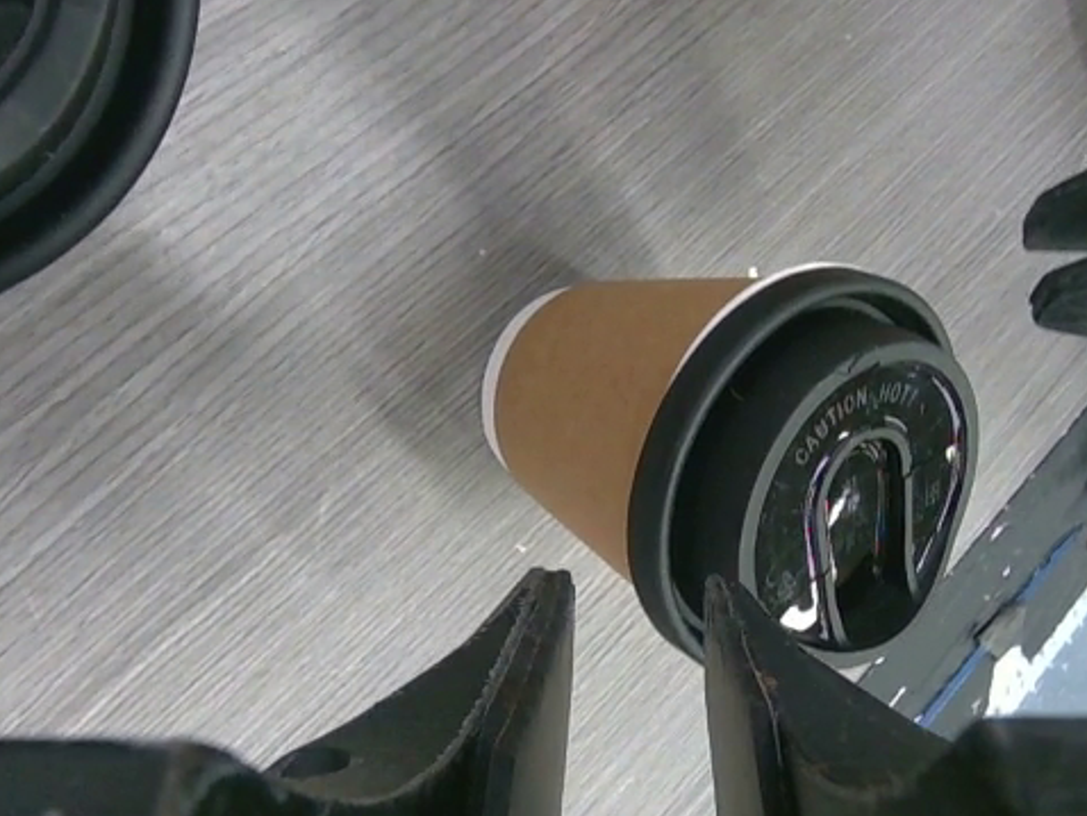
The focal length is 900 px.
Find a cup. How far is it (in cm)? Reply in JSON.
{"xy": [756, 433], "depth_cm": 15.8}
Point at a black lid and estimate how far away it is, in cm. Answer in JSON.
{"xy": [806, 462], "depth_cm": 16.3}
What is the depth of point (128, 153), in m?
0.099
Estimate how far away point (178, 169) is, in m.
0.184
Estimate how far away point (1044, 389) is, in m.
0.418
